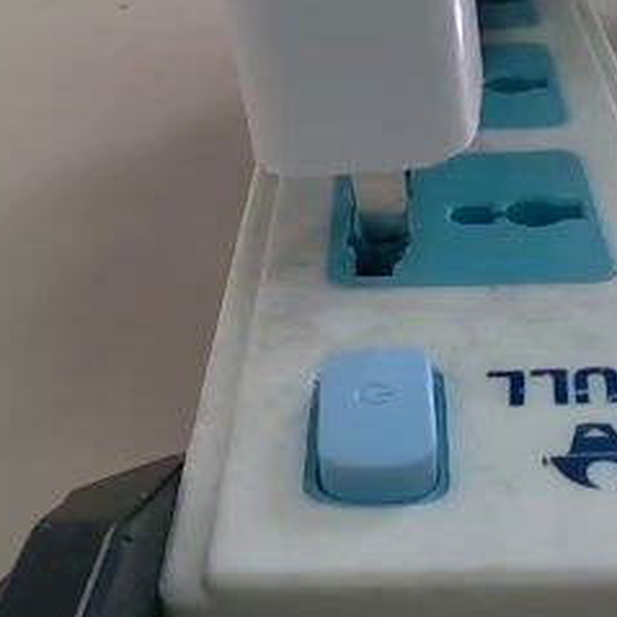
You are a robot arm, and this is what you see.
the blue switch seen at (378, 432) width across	1.2 centimeters.
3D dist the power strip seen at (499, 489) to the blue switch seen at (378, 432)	1.2 centimeters.
